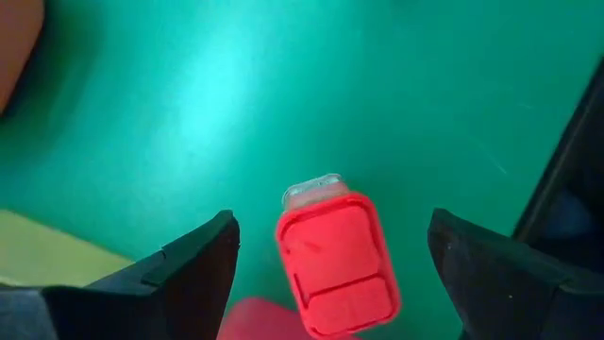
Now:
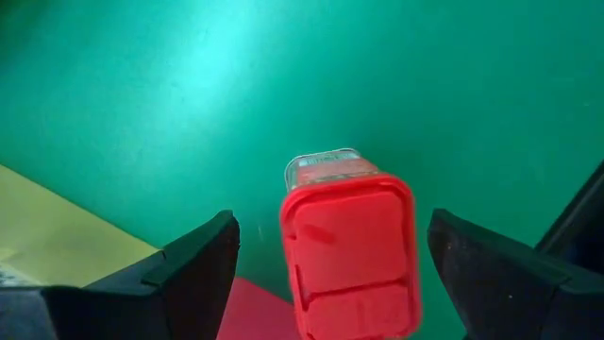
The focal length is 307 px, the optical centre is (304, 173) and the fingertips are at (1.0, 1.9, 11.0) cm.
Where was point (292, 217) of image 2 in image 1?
[285, 235]
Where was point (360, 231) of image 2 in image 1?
[339, 240]
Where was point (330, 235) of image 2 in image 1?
[317, 246]
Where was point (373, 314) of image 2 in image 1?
[360, 303]
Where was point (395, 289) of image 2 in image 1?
[375, 281]
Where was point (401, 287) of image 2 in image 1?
[379, 279]
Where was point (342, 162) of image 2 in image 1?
[322, 187]
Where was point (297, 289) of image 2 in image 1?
[298, 292]
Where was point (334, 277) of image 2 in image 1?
[325, 278]
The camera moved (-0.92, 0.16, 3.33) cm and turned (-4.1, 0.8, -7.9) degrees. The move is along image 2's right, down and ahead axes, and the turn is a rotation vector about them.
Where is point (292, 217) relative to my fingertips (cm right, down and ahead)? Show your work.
In image 1: (285, 235)
Lens distortion: small
Corrected for the turn = (285, 235) rotated by (4.1, -0.8, 7.9) degrees = (274, 209)
Parallax in x = 274 - 292 = -18 px
Pixels from centre = 274 - 304 = -30 px
Depth = (focal length * move right - pixels from centre * move ahead) / parallax = (307 * (-0.92) - (-30) * 3.33) / (-18) = (-282.44 - (-99.9)) / (-18) = -182.54 / (-18) = 10.1 cm
Right of the camera = (x - centre x) * depth / focal length = (292 - 304) * 10.1 / 307 = -0.4 cm
Down from the camera = (y - centre y) * depth / focal length = (217 - 173) * 10.1 / 307 = 1.4 cm
From the fingertips = (right, down, depth) - fingertips = (-0.4, 1.4, 10.1) - (1.0, 1.9, 11.0) = (-1.4, -0.5, -0.9) cm
Between the fingers? yes
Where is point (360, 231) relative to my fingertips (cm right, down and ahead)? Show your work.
In image 1: (339, 240)
Lens distortion: small
Corrected for the turn = (339, 240) rotated by (4.1, -0.8, 7.9) degrees = (326, 221)
Parallax in x = 326 - 360 = -34 px
Pixels from centre = 326 - 304 = 22 px
Depth = (focal length * move right - pixels from centre * move ahead) / parallax = (307 * (-0.92) - 22 * 3.33) / (-34) = (-282.44 - 73.26) / (-34) = -355.7 / (-34) = 10.5 cm
Right of the camera = (x - centre x) * depth / focal length = (360 - 304) * 10.5 / 307 = 1.9 cm
Down from the camera = (y - centre y) * depth / focal length = (231 - 173) * 10.5 / 307 = 2.0 cm
From the fingertips = (right, down, depth) - fingertips = (1.9, 2.0, 10.5) - (1.0, 1.9, 11.0) = (0.9, 0.1, -0.5) cm
Between the fingers? yes
